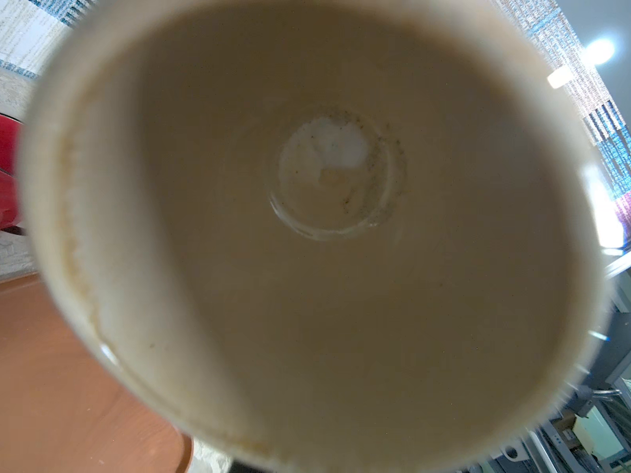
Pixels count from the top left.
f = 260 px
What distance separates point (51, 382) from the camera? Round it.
That's 24 cm.
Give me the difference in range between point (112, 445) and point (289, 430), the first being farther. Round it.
Around 19 cm deeper.
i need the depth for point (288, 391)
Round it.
It's about 8 cm away.
